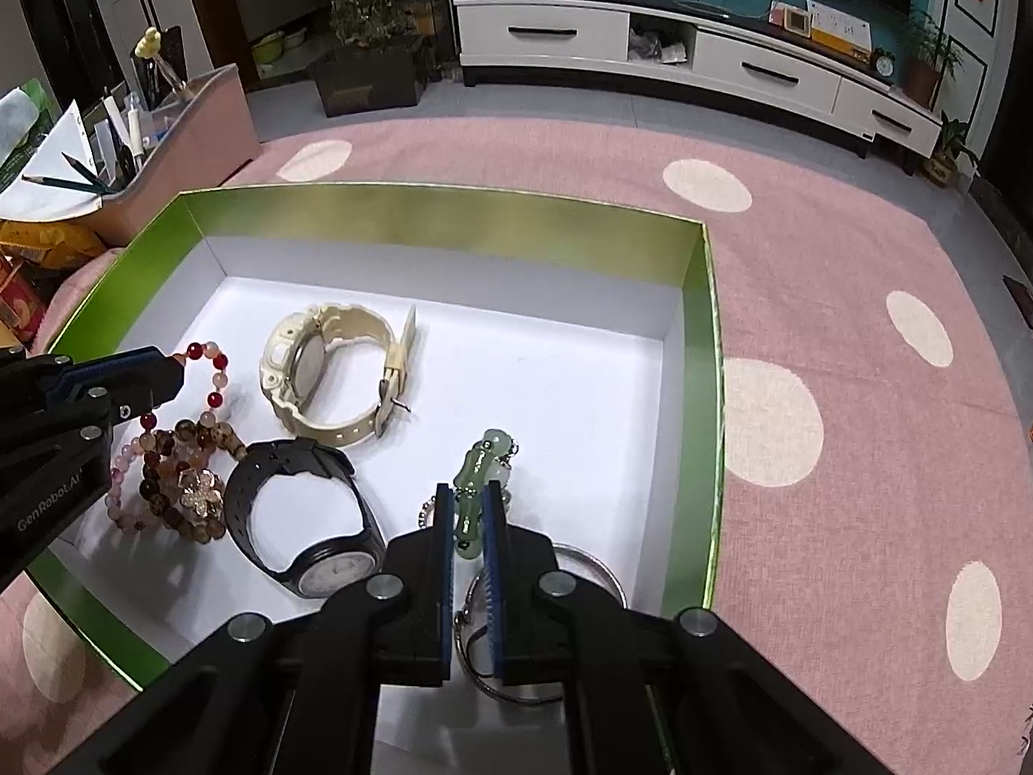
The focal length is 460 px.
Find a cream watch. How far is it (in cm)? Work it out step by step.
Position in the image: (293, 362)
Edge pixels: (259, 373), (407, 378)
Apparent size = √((407 − 259)² + (378 − 373)²) = 148 px
Actual size ≈ 6.3 cm
Depth = focal length × actual size ÷ apparent size = 460 × 6.3 ÷ 148 = 19.6 cm
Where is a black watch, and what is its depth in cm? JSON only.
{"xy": [326, 566], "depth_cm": 13.8}
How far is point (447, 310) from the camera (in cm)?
23.1
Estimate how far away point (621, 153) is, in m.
0.319
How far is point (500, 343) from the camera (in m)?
0.218
